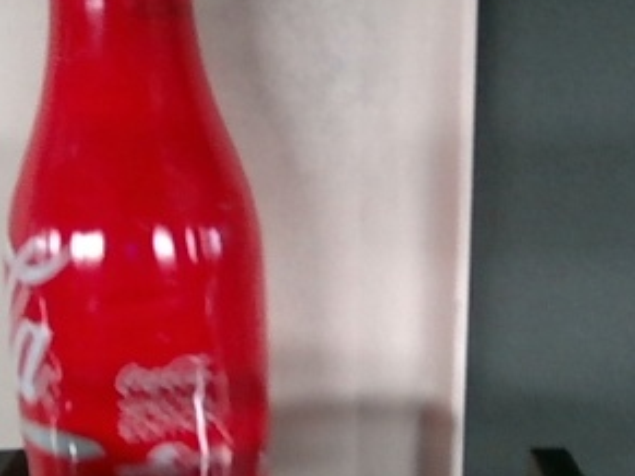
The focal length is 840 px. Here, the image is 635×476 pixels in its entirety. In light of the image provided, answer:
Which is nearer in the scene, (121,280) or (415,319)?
(121,280)

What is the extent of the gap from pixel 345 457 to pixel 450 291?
0.050 m

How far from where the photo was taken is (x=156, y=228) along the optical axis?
0.140 metres

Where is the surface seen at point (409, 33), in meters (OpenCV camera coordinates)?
(0.022, -0.048, 0.195)

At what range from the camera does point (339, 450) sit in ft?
0.702

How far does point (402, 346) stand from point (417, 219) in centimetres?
3.2

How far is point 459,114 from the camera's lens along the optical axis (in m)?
0.193

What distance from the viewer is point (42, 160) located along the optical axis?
0.145 m

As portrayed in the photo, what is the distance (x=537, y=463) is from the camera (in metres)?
0.136

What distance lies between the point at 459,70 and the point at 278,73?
42mm

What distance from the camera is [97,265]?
13.8cm

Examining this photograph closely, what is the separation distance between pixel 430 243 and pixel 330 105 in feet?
0.134

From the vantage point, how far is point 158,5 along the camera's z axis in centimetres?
14.6

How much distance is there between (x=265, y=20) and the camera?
193 millimetres

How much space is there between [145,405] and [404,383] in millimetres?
86

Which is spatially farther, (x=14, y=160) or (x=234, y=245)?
(x=14, y=160)

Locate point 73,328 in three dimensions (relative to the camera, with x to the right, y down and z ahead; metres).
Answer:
(-0.040, 0.015, 0.139)

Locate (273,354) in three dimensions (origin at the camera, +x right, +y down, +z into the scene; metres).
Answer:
(-0.011, 0.028, 0.209)

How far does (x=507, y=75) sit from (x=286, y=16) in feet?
0.178

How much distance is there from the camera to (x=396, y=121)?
198 millimetres

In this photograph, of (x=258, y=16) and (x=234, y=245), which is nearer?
(x=234, y=245)
